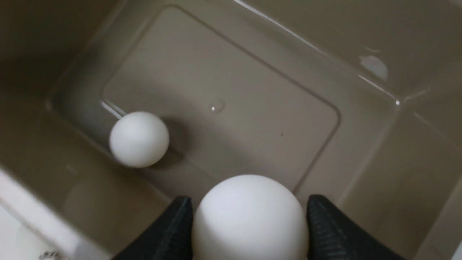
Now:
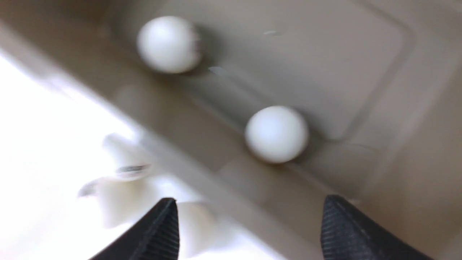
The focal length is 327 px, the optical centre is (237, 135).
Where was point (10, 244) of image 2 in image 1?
out of view
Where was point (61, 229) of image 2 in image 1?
out of view
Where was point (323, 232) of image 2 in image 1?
on the gripper
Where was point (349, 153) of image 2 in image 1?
hidden
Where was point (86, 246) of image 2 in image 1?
out of view
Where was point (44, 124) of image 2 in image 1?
out of view
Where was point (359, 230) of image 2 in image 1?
on the gripper
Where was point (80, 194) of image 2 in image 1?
out of view
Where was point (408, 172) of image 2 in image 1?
hidden
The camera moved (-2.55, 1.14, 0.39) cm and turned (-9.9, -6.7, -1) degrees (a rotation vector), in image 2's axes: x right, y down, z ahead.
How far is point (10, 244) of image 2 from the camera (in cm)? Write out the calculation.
Same point in image 1: out of view, so can't triangulate
Depth by eye ≈ 29.4 cm
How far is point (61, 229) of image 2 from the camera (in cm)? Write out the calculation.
Same point in image 1: out of view, so can't triangulate
Depth by eye ≈ 28.3 cm
